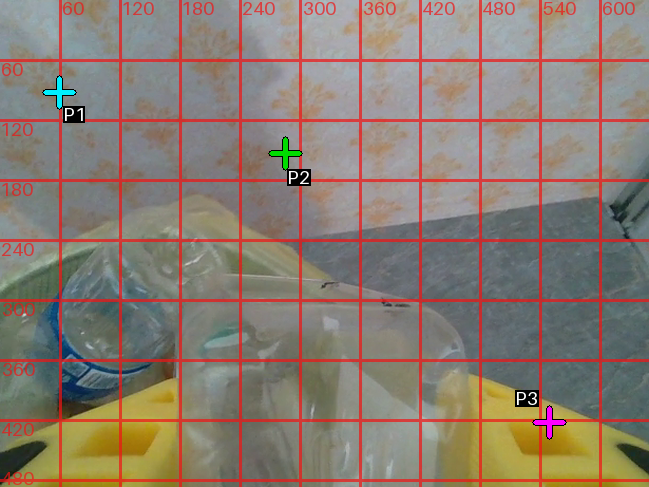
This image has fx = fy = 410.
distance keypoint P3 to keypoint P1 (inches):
17
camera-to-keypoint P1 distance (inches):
14
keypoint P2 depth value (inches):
17
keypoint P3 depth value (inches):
3
